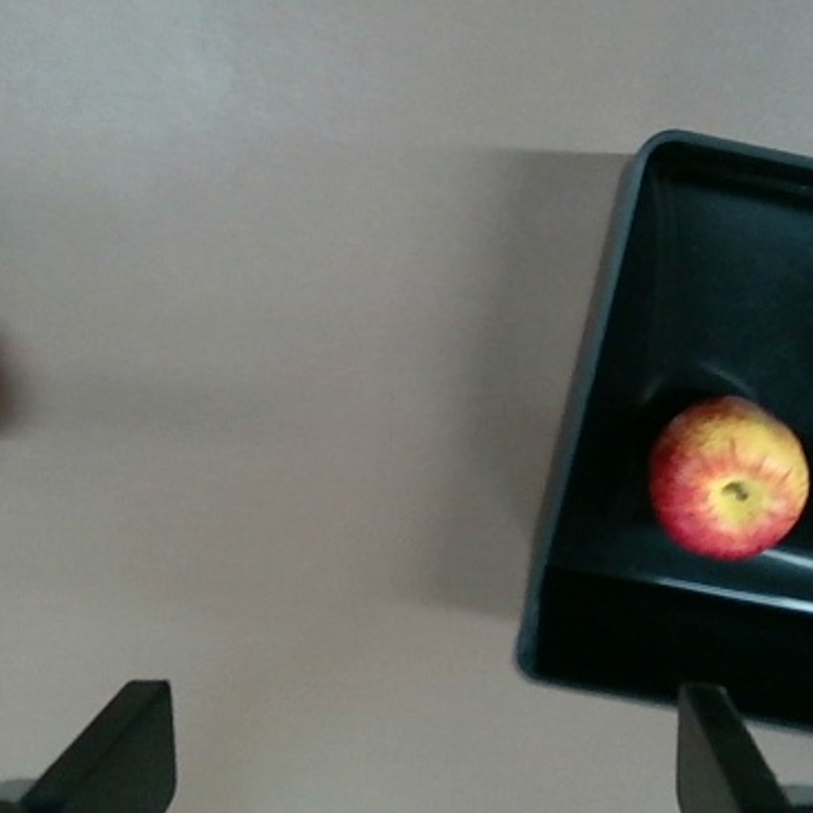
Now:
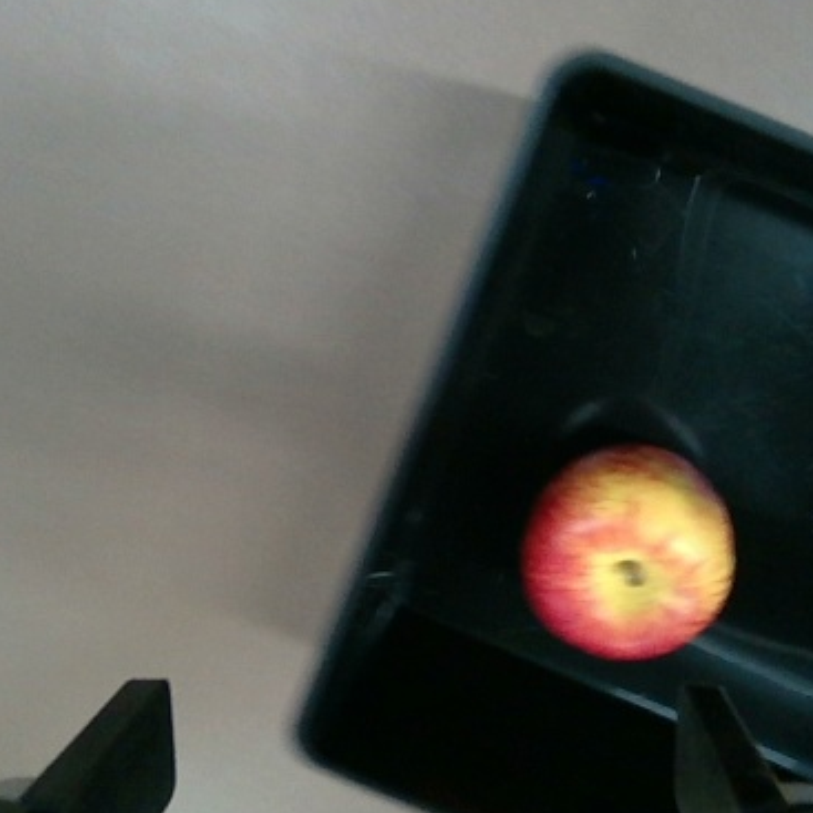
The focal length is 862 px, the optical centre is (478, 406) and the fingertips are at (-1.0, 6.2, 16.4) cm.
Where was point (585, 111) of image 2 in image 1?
[656, 167]
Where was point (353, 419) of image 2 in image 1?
[488, 422]
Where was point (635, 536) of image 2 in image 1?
[737, 463]
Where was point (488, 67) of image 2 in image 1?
[547, 135]
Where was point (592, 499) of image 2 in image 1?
[700, 442]
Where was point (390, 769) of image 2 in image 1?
[594, 676]
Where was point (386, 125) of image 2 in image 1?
[476, 192]
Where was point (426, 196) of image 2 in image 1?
[517, 241]
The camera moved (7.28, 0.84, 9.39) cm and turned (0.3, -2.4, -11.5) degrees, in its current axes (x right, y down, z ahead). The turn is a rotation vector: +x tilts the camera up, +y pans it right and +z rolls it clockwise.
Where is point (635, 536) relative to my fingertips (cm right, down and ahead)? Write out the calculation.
Match in image 1: (737, 463)
Lens distortion: small
Corrected for the turn = (737, 463) rotated by (-0.3, 2.4, 11.5) degrees = (759, 523)
Shift in x = 759 - 635 = 124 px
Pixels from centre = 759 - 478 = 281 px
Depth = (focal length × move right - pixels from centre × move ahead) / shift = (862 × 7.28 - 281 × 9.39) / 124 = (6275.36 - 2638.59) / 124 = 3636.77 / 124 = 29.3 cm
Right of the camera = (x - centre x) × depth / focal length = (635 - 478) × 29.3 / 862 = 5.3 cm
Down from the camera = (y - centre y) × depth / focal length = (536 - 406) × 29.3 / 862 = 4.4 cm
Offset = (right, down, depth) - fingertips = (5.3, 4.4, 29.3) - (-1.0, 6.2, 16.4) = (6.3, -1.8, 12.9) cm
Between the fingers? no
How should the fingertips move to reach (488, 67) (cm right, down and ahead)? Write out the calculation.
Match in image 1: (547, 135)
Lens distortion: small
Corrected for the turn = (547, 135) rotated by (-0.3, 2.4, 11.5) degrees = (636, 161)
Shift in x = 636 - 488 = 148 px
Pixels from centre = 636 - 478 = 158 px
Depth = (focal length × move right - pixels from centre × move ahead) / shift = (862 × 7.28 - 158 × 9.39) / 148 = (6275.36 - 1483.62) / 148 = 4791.74 / 148 = 32.4 cm
Right of the camera = (x - centre x) × depth / focal length = (488 - 478) × 32.4 / 862 = 0.4 cm
Down from the camera = (y - centre y) × depth / focal length = (67 - 406) × 32.4 / 862 = -12.7 cm
Offset = (right, down, depth) - fingertips = (0.4, -12.7, 32.4) - (-1.0, 6.2, 16.4) = (1.4, -18.9, 16.0) cm
Between the fingers? no
